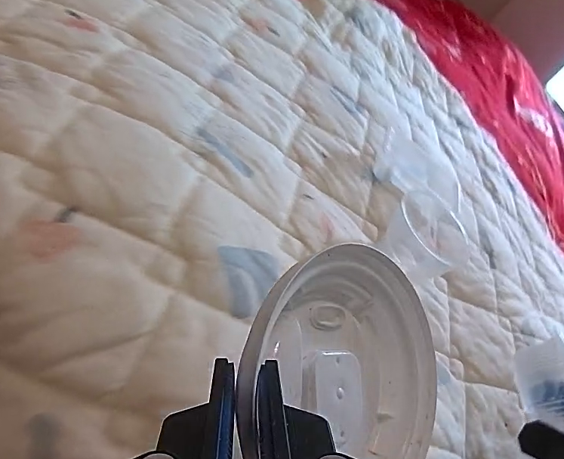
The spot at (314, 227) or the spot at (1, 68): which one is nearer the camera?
The spot at (1, 68)
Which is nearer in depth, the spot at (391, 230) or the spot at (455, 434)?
The spot at (455, 434)
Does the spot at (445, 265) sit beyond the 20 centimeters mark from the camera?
Yep
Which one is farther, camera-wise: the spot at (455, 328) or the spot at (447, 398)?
The spot at (455, 328)
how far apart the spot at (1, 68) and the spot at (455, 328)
36.6 centimeters
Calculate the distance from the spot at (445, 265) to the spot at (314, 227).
14.7 centimeters
